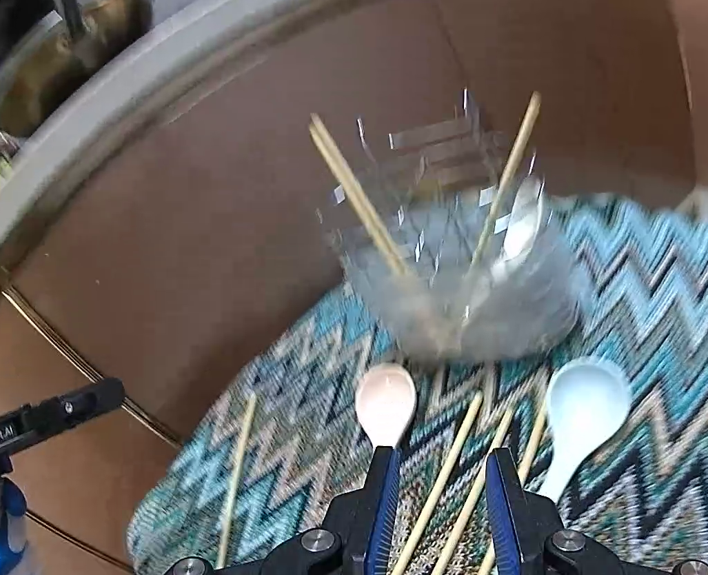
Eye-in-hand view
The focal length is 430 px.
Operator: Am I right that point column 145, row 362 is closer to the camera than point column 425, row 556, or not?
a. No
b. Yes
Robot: a
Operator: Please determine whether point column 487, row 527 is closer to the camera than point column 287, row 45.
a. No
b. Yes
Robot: b
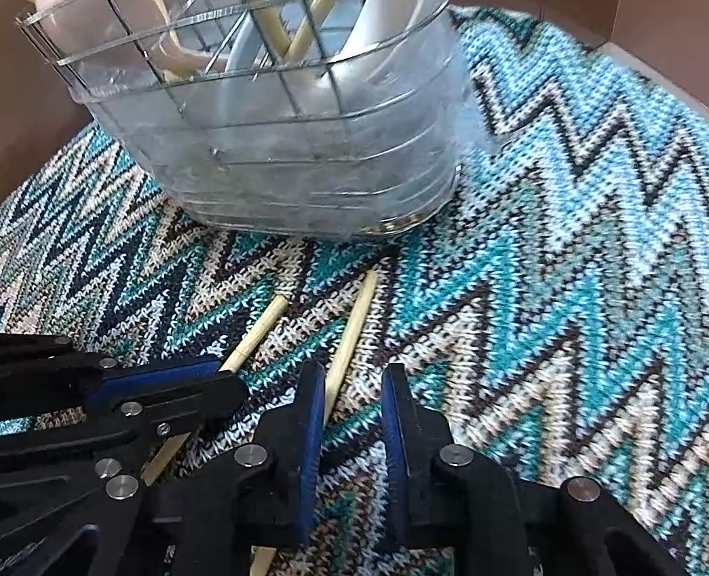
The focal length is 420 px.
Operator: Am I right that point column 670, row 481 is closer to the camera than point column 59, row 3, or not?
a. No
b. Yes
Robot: a
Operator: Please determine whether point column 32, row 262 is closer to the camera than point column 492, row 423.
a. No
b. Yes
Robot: a
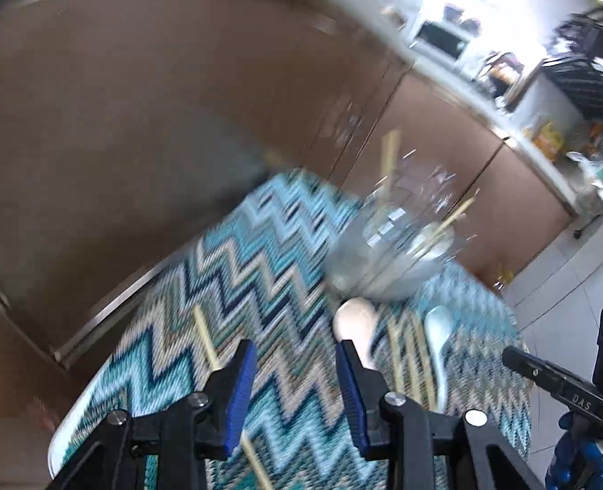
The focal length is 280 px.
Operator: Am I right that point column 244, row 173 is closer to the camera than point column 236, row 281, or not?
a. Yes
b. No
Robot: b
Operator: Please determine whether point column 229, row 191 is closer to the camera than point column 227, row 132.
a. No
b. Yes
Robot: a
